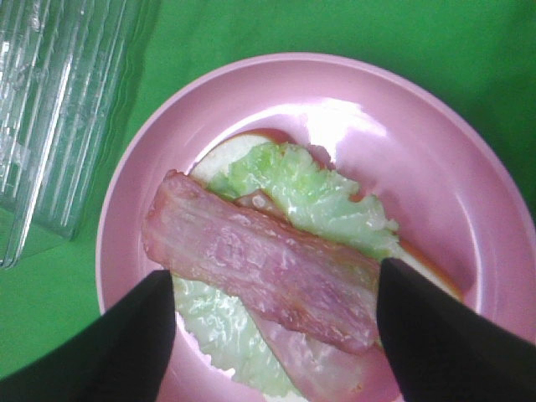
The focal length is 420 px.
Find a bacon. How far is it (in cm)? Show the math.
Pixel: (310, 284)
Edge pixels: (248, 308), (286, 223)
Span in the image = √((286 - 248)² + (308 - 223)²) = 93 px
Physical span ≈ 4.5 cm
Depth = focal length × physical span / span in the image = 420 × 4.5 / 93 = 20.3 cm
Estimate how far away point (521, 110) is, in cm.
18.6
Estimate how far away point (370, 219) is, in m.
0.184
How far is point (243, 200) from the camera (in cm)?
20.0
